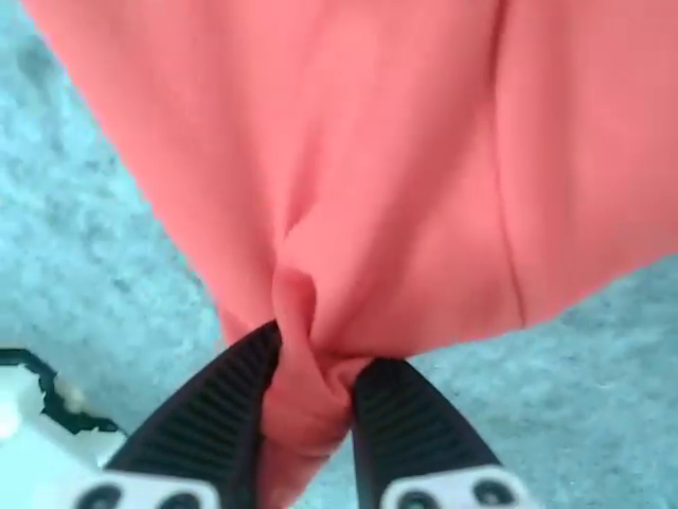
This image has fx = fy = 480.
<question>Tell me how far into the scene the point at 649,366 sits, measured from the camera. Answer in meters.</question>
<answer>The depth is 0.149 meters.</answer>
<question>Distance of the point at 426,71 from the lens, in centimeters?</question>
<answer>Somewhere near 10.3 centimeters.</answer>
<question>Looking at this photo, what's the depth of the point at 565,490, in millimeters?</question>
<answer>It's 192 millimeters away.</answer>
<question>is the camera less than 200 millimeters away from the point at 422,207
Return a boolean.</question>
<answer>true</answer>
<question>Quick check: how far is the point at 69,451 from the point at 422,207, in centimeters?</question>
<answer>About 20.8 centimeters.</answer>
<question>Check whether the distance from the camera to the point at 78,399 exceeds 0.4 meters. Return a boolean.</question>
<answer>false</answer>
